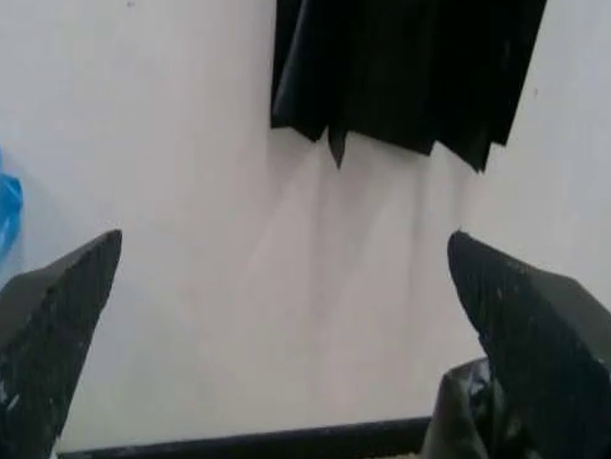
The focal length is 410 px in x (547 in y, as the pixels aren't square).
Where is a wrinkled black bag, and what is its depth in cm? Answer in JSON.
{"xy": [405, 35], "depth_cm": 44.0}
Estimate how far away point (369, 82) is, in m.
0.459
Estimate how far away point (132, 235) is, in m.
0.490
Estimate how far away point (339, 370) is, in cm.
60.8
